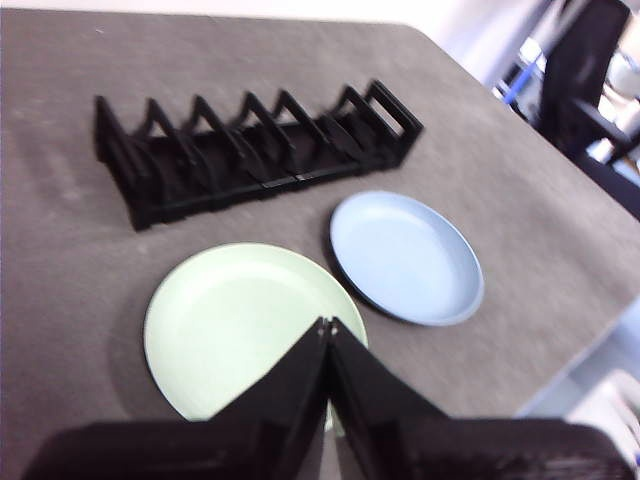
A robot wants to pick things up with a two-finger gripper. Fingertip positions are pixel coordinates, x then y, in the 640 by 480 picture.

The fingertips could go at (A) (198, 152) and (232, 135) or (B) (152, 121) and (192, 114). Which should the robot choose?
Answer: A

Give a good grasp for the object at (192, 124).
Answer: [[214, 170], [246, 162]]

